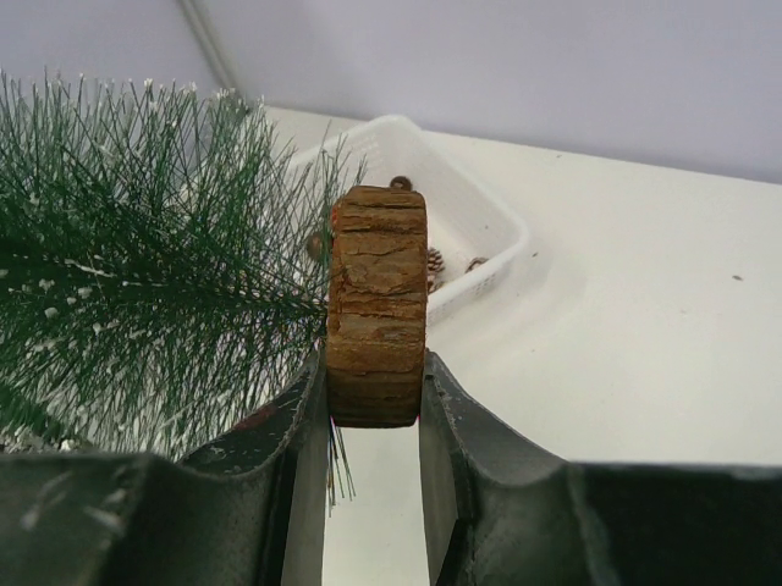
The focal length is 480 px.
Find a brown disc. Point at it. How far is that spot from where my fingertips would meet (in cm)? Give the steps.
Where the fingertips would meet: pixel (378, 362), depth ~ 14.9 cm
Brown disc: pixel (375, 338), depth ~ 12.3 cm
Ahead = object depth - fingertip depth = 12.3 - 14.9 = -2.6 cm
Right of the fingertips ~ 0.0 cm
Down from the fingertips ~ -0.9 cm
Straight-line distance = sqrt(ahead**2 + right**2 + down**2) = sqrt((-2.6)**2 + 0.0**2 + (-0.9)**2) = 2.8 cm
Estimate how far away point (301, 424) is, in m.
0.09
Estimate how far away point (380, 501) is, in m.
0.51
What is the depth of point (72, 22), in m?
0.75
